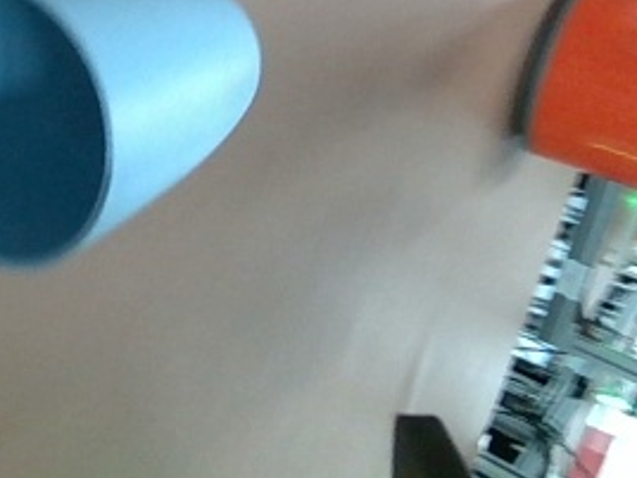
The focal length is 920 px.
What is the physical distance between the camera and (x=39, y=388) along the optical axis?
357 mm

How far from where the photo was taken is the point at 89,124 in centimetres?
28.5

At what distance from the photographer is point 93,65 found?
0.200 m

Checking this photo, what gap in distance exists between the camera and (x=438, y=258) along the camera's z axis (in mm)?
838

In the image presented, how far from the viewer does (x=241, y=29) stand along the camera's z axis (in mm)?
278

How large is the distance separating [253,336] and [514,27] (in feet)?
1.288

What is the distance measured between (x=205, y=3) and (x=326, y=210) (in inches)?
11.80

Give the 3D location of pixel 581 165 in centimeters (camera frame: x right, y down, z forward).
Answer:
(24.6, -7.3, 91.8)

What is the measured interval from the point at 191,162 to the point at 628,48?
67.4 cm

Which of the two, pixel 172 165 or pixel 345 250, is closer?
pixel 172 165

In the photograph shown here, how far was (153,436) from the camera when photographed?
468mm

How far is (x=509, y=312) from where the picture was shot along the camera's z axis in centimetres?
127.6

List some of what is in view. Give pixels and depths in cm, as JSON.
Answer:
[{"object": "cup", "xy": [70, 108], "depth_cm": 28.0}]

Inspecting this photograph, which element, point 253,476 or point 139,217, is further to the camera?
point 253,476

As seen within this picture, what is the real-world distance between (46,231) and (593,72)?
0.707 m

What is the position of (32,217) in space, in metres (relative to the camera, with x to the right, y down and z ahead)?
(-0.077, -0.005, 0.242)

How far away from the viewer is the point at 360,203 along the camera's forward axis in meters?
0.606

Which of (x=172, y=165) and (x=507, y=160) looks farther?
(x=507, y=160)
